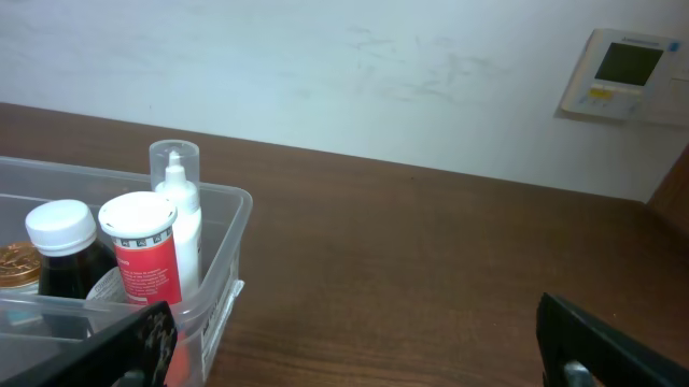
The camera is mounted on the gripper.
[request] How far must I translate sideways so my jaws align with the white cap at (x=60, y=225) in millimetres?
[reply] left: 155
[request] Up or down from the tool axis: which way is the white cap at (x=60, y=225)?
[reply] down
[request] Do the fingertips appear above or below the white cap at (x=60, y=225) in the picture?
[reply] below
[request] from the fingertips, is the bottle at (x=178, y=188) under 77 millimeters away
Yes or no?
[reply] no
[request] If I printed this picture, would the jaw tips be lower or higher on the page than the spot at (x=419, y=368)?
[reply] higher
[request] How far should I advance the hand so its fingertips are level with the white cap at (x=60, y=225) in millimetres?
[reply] 93
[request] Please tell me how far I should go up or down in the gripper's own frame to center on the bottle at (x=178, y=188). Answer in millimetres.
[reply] down: 20
